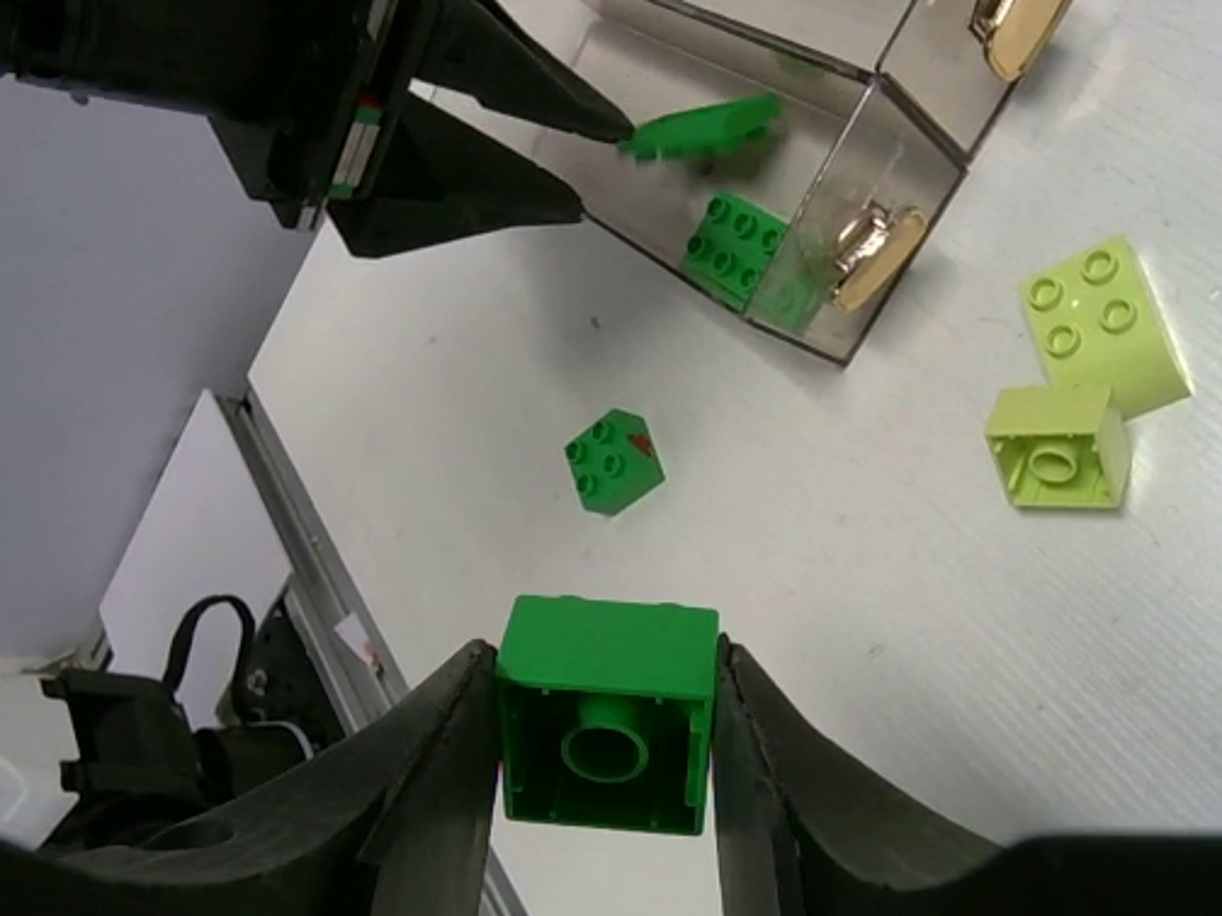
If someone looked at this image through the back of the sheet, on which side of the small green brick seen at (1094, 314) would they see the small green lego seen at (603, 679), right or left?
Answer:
Right.
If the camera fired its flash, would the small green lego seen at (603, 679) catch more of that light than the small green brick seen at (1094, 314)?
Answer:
Yes.
